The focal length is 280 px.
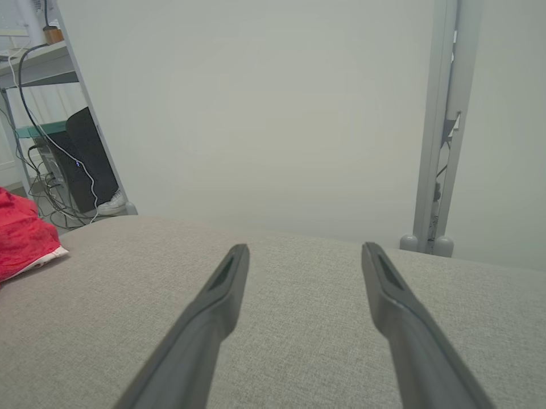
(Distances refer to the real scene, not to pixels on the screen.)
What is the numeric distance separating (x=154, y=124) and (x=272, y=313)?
0.767 m

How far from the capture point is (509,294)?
25.1cm

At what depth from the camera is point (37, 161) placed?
69.81 inches

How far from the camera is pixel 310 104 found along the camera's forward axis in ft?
2.022

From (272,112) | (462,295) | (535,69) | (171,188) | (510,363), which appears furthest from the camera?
(171,188)

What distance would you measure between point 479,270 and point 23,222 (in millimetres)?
603

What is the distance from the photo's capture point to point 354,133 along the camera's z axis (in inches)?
23.40

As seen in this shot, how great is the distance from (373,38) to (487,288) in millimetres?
464

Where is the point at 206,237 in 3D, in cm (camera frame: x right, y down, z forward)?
(-10.4, 5.3, 45.1)

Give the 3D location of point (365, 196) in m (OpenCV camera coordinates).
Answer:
(0.213, -0.019, 0.633)

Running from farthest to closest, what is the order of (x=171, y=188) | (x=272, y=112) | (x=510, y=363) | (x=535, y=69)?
(x=171, y=188)
(x=272, y=112)
(x=535, y=69)
(x=510, y=363)

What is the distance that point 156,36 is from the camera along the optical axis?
0.740 metres

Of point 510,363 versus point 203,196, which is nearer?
point 510,363

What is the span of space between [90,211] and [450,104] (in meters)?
1.920

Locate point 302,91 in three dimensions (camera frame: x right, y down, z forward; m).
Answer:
(0.063, -0.241, 0.616)

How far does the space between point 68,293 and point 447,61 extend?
0.663 metres

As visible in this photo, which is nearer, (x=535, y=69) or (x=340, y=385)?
(x=340, y=385)

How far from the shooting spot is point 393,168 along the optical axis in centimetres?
57.9

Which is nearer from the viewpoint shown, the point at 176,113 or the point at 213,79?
the point at 213,79

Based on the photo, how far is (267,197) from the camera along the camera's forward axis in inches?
30.36

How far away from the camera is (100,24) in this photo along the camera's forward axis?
80.9 centimetres

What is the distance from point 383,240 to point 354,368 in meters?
0.499

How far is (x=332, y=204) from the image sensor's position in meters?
0.683
